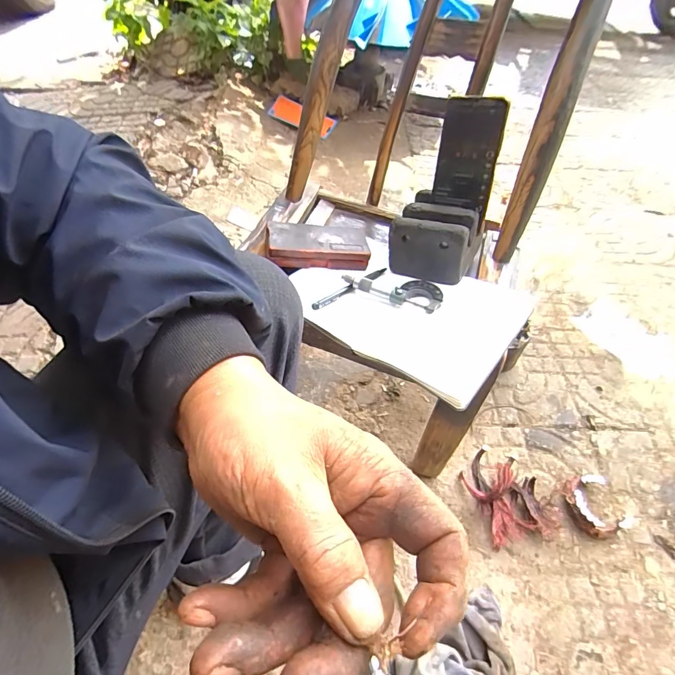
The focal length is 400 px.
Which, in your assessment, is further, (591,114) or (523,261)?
(591,114)

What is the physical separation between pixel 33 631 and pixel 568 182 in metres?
1.598

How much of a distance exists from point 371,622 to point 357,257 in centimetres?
46.2

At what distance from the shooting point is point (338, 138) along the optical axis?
149.0cm

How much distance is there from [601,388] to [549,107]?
606mm

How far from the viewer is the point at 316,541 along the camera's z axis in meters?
0.152

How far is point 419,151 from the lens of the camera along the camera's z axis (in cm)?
139.1

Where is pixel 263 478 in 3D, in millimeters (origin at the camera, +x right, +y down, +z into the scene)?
(-29, 56, 159)

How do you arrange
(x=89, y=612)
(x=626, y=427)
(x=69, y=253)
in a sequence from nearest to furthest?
(x=69, y=253)
(x=89, y=612)
(x=626, y=427)

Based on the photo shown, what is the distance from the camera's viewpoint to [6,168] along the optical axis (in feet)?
0.721

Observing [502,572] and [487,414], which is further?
[487,414]

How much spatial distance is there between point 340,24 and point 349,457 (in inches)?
23.29

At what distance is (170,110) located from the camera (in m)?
1.308

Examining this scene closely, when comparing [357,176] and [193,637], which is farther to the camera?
[357,176]

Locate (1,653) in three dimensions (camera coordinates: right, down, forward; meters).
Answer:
(-0.165, 0.155, 0.196)

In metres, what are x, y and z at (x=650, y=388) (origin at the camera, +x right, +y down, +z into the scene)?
(0.666, 0.108, 0.854)

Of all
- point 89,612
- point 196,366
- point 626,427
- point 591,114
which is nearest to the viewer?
point 196,366

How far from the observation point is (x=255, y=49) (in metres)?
1.428

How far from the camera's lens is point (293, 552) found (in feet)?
0.502

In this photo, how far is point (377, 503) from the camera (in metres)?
0.173

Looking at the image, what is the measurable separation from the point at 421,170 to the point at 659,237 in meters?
0.729

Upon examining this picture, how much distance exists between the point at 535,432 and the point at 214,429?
2.505 feet

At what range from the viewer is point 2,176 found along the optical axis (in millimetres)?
218
